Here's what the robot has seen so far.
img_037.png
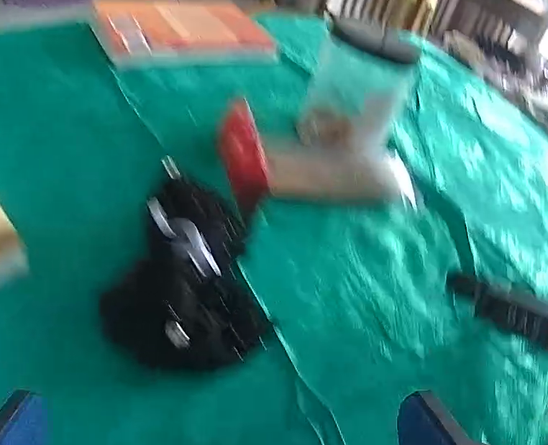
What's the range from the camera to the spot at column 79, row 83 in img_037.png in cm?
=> 40.3cm.
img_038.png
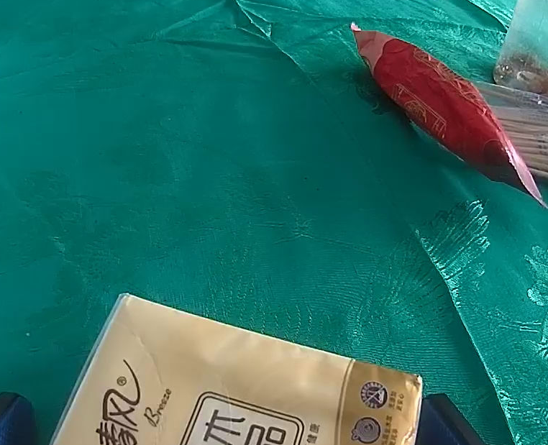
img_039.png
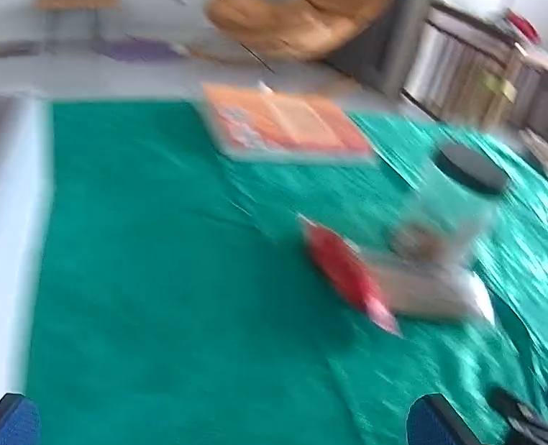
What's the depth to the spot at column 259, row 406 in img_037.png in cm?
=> 21.8cm.
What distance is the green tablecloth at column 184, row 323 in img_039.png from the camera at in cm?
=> 29.0cm.
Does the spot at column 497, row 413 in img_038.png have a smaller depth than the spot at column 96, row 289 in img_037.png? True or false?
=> True.
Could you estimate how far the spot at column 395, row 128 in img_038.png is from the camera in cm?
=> 20.0cm.
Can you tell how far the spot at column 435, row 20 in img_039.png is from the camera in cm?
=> 237.3cm.
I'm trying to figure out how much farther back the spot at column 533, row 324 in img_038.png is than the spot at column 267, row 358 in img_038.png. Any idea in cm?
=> 4.5cm.
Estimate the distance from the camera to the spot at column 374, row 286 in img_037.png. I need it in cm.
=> 30.6cm.
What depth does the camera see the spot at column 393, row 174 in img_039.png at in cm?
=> 56.4cm.
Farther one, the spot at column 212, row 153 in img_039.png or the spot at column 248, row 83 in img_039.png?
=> The spot at column 248, row 83 in img_039.png.
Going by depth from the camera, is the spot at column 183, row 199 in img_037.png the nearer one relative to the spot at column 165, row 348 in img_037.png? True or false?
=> False.
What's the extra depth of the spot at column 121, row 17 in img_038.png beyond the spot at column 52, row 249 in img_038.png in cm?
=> 13.2cm.
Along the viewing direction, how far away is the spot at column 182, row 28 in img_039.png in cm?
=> 262.0cm.
